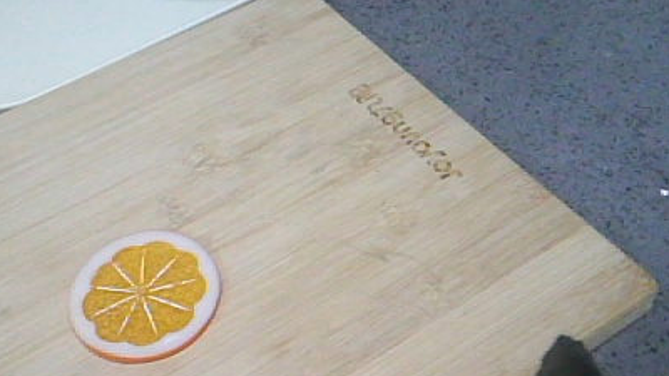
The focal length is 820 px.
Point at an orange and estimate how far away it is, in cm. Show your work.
Position in the image: (146, 293)
Endpoints: (71, 315), (217, 279)
Span in pixels = sqrt((217 - 71)**2 + (315 - 279)**2) = 150 px
Real span ~ 5.5 cm
Depth = focal length * real span / span in pixels = 820 * 5.5 / 150 = 30.1 cm
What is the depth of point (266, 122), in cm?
36.4
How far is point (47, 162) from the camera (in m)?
0.36
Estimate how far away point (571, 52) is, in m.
0.39
